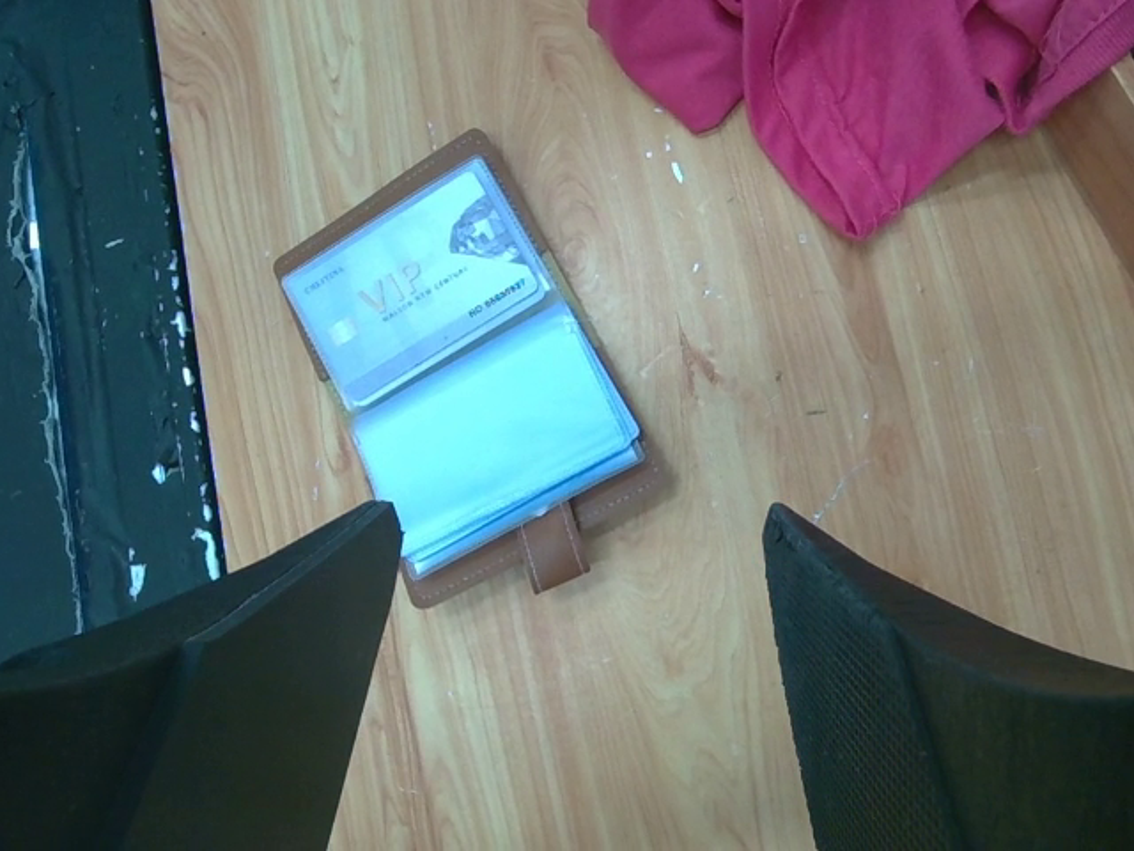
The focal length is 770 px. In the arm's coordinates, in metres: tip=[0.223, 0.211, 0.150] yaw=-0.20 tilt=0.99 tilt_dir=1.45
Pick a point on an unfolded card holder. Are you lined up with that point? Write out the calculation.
Unfolded card holder: at (461, 373)
Going straight down, the gripper lands at: (634, 518)
Offset right in the picture ~ -0.064 m
Offset up in the picture ~ 0.053 m
Picture right, in the arm's axes = (cos(yaw), sin(yaw)) = (cos(-0.20), sin(-0.20)) = (0.980, -0.199)
Picture up, in the arm's axes = (-sin(yaw), cos(yaw)) = (0.199, 0.980)
Move = offset right * picture right + offset up * picture up = -0.064 * (0.980, -0.199) + 0.053 * (0.199, 0.980) = (-0.052, 0.065) m
New position = tip + move = (0.223, 0.211) + (-0.052, 0.065) = (0.171, 0.276) m
Distance to move = sqrt((-0.052)**2 + 0.065**2) = 0.083 m
Lined up (within 0.02 m)? 0.083 >= 0.02, so no
